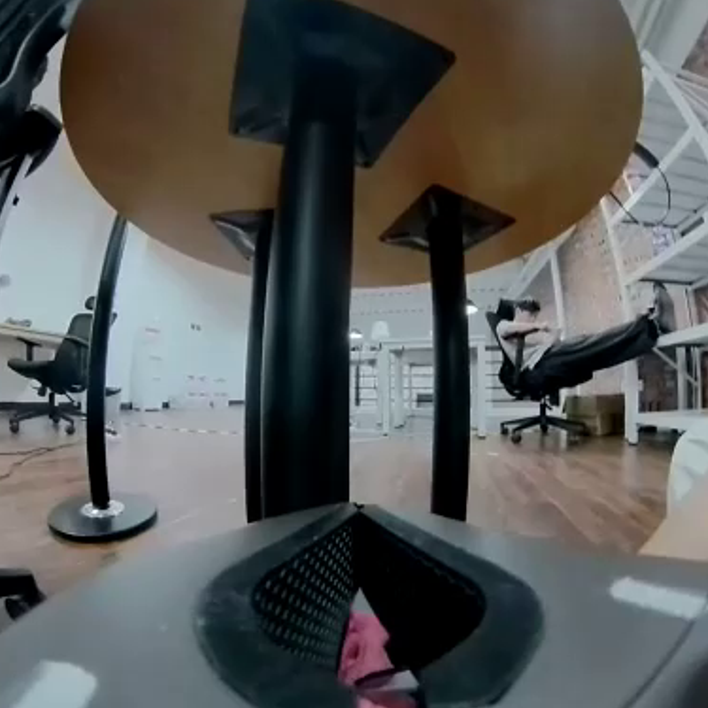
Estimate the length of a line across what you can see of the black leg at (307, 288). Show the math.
Real span ≈ 6.8 cm
Opposite edges: (266, 288), (349, 289)
Span in the image = √((349 − 266)² + (289 − 288)²) = 83 px
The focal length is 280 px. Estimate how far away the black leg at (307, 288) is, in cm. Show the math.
Distance from the camera = focal length × real span ÷ span in the image = 280 × 6.8 ÷ 83 = 22.9 cm
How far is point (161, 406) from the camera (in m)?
3.482
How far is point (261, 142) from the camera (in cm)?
35.3
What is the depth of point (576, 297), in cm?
292.6
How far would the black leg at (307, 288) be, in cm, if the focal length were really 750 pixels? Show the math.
Distance from the camera = focal length × real span ÷ span in the image = 750 × 6.8 ÷ 83 = 61.4 cm
